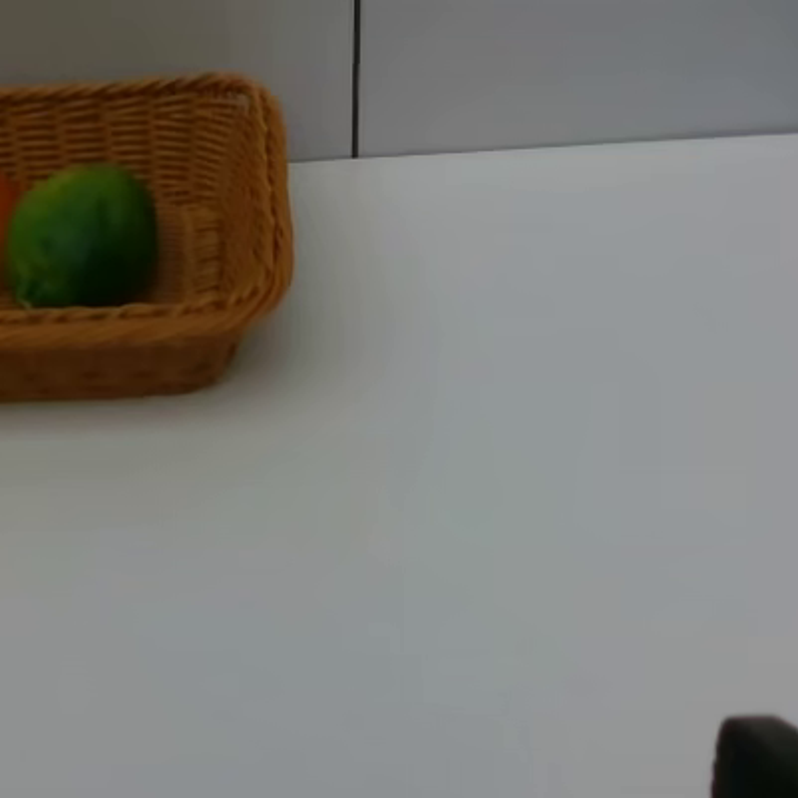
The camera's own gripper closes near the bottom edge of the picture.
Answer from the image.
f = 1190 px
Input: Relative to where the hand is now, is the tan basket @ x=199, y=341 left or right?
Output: left
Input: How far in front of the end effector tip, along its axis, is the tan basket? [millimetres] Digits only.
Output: 385
